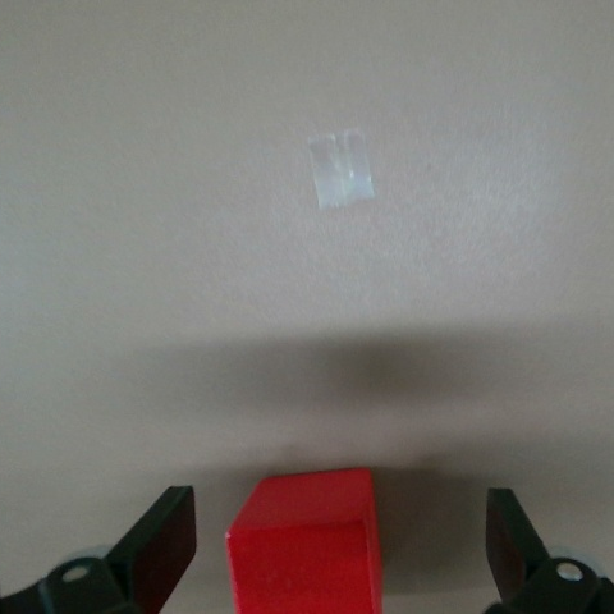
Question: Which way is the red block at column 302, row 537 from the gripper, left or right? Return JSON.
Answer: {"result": "left"}

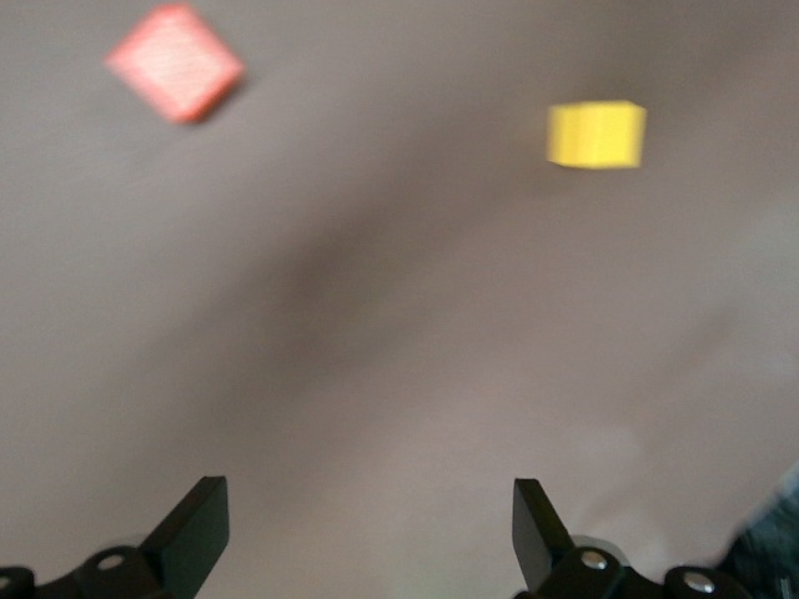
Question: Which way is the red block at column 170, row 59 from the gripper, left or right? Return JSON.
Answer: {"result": "left"}

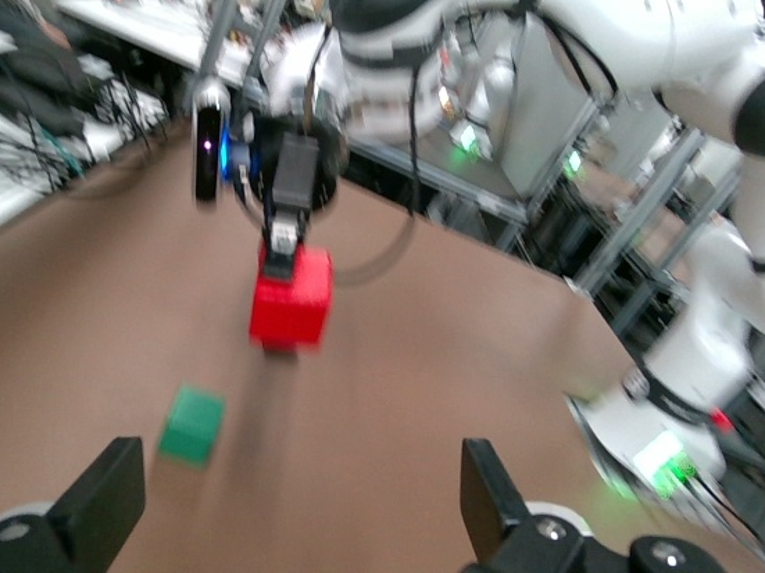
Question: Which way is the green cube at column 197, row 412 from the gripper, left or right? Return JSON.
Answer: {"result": "left"}

